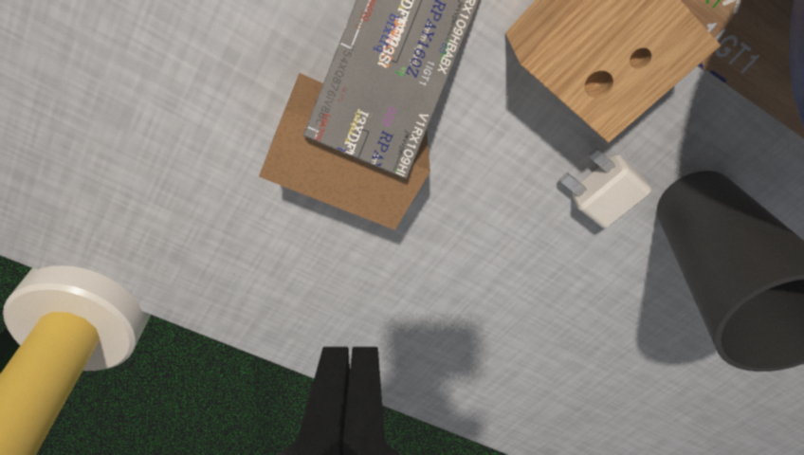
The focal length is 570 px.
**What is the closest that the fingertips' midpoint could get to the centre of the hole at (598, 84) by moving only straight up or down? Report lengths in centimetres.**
10.6

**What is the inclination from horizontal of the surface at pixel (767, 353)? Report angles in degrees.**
84

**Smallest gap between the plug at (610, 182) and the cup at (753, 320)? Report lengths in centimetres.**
2.0

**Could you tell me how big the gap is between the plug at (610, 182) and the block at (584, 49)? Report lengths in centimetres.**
2.6

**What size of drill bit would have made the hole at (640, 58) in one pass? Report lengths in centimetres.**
1.0

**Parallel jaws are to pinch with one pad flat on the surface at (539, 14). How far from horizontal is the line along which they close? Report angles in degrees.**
0

